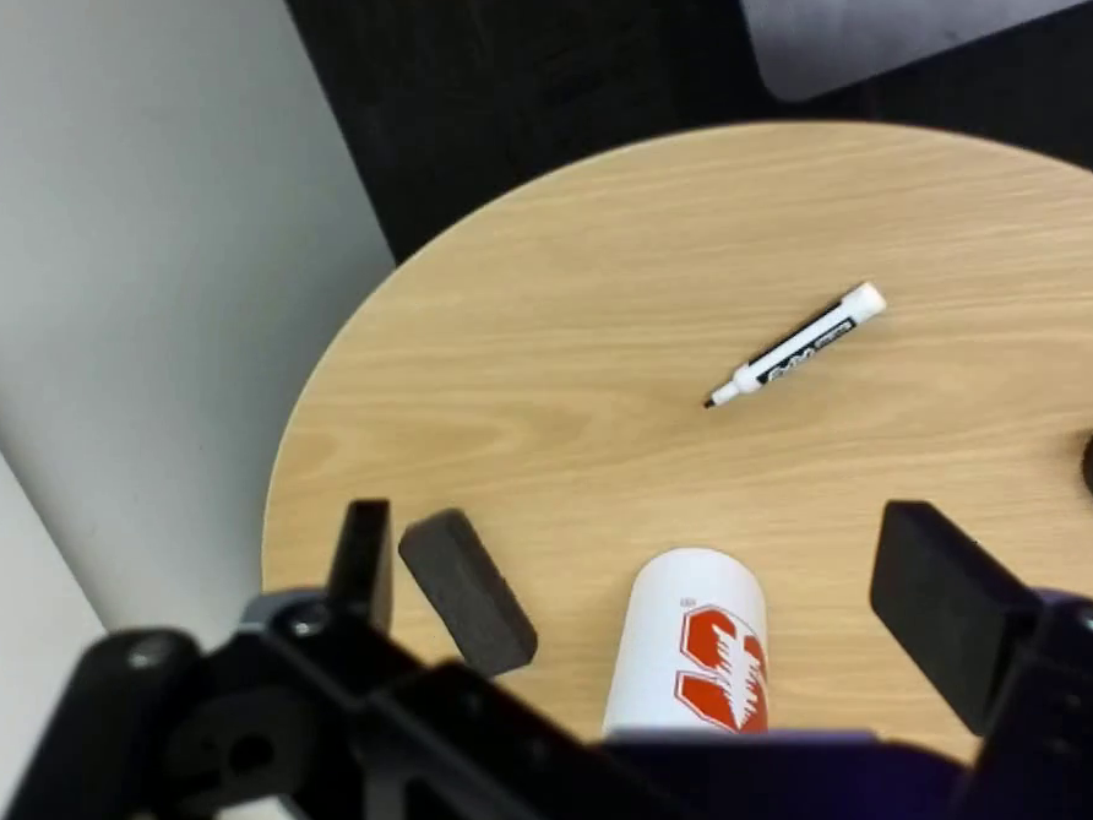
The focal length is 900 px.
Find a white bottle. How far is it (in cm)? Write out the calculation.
Location: (688, 652)
Edges: (620, 641), (766, 641)
Size in the image = 766 - 620 = 146 px
Real size ~ 8.8 cm
Depth = focal length * real size / size in the image = 900 * 8.8 / 146 = 54.2 cm
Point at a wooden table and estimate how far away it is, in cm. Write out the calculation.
Location: (529, 320)
Edges: (295, 409), (1082, 447)
Size in the image = sqrt((1082 - 295)**2 + (447 - 409)**2) = 788 px
Real size ~ 49.6 cm
Depth = focal length * real size / size in the image = 900 * 49.6 / 788 = 56.6 cm
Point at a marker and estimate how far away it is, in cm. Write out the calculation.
Location: (799, 345)
Edges: (704, 404), (879, 291)
Size in the image = sqrt((879 - 704)**2 + (404 - 291)**2) = 208 px
Real size ~ 11.7 cm
Depth = focal length * real size / size in the image = 900 * 11.7 / 208 = 50.6 cm
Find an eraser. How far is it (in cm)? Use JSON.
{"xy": [469, 592], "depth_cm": 65.2}
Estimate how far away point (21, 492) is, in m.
0.617
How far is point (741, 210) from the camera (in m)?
0.519
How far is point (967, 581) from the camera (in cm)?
13.0
